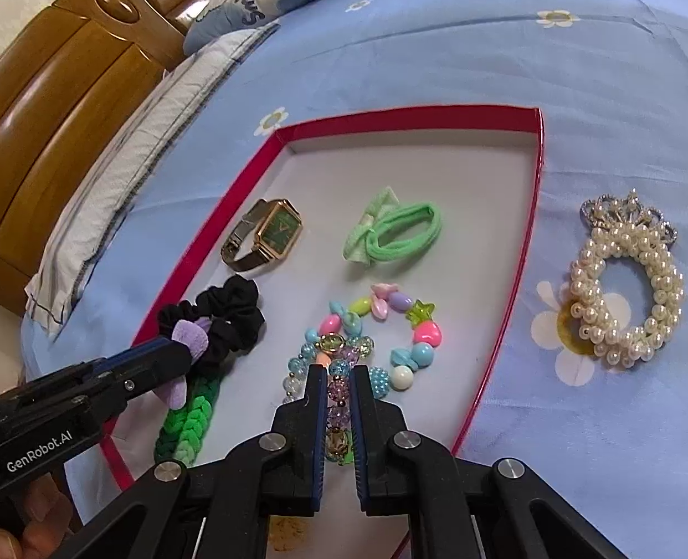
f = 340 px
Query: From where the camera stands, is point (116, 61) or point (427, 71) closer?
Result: point (427, 71)
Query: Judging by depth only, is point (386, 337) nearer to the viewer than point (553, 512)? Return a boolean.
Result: false
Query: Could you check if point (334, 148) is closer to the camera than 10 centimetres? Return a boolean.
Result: false
